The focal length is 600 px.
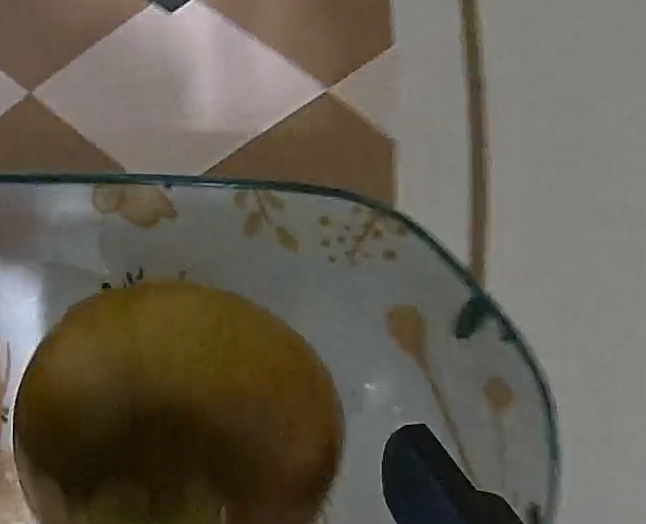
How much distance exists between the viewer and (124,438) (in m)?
0.088

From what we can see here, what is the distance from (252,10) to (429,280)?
0.285 feet

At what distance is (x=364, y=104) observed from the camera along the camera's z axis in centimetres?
15.5

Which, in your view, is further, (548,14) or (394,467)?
(548,14)

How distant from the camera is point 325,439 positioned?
0.103 m

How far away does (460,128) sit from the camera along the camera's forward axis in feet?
0.509

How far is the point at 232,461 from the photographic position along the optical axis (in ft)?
0.299

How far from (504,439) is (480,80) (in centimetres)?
9.1

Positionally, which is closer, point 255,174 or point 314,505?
point 314,505

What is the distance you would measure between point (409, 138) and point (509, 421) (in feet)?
0.242

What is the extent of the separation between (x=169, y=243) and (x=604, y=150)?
122mm

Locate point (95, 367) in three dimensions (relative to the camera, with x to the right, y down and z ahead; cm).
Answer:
(-3.6, 1.7, 9.2)

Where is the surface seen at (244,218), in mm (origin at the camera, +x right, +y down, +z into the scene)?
(-17, -9, 129)

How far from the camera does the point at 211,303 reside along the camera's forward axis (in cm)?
10.4

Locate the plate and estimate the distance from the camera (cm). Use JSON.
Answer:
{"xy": [503, 344], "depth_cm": 12.5}

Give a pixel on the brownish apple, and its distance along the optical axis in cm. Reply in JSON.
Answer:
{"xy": [176, 441], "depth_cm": 8.9}

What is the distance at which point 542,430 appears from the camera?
12.5 centimetres

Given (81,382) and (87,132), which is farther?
(87,132)

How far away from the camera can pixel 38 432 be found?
0.298 feet
